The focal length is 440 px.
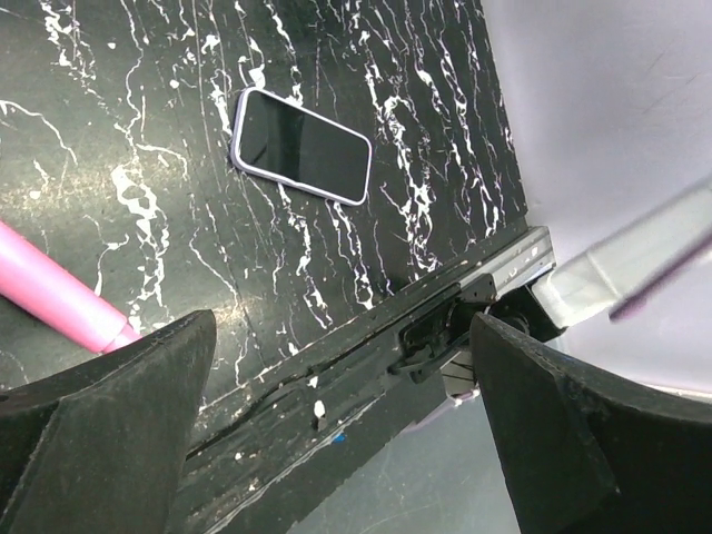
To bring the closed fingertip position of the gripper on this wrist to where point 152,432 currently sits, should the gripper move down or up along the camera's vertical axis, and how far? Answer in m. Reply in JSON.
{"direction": "down", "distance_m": 0.020}

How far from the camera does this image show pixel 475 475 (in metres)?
0.596

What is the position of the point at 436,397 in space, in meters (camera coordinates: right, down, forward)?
(0.112, 0.160, 0.548)

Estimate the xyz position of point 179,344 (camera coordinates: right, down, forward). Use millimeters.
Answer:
(-46, 20, 119)

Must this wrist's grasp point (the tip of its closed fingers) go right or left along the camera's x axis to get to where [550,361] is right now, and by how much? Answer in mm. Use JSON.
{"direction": "right", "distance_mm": 48}

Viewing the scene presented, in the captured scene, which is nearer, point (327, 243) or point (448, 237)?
point (327, 243)

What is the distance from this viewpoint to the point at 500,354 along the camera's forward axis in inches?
4.85

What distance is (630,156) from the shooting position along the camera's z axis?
1.957 ft

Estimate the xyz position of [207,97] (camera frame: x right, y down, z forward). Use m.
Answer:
(-0.119, -0.147, 0.368)

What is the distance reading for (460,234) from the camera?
1.931ft

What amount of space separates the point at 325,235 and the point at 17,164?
0.835ft

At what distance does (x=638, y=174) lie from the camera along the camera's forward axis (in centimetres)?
59.9

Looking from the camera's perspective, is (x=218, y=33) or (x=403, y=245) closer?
(x=218, y=33)

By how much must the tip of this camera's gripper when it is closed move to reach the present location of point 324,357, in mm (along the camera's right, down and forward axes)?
(-22, 70, 294)

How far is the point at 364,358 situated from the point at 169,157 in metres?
0.278

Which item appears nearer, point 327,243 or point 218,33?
point 218,33

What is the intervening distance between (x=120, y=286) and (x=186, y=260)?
53mm

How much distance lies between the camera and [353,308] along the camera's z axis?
46.5 centimetres

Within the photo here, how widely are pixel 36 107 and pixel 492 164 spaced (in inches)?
21.83

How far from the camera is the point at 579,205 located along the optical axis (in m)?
0.678

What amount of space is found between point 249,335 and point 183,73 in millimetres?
227

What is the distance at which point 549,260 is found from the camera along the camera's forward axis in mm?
745

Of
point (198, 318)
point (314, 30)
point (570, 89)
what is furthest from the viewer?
point (570, 89)

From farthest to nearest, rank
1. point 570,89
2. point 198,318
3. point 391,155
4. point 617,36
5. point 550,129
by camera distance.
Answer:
point 550,129
point 570,89
point 617,36
point 391,155
point 198,318

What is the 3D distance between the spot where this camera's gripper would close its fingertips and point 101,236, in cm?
24.6

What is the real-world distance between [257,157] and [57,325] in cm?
20.6

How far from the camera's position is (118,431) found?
0.287ft
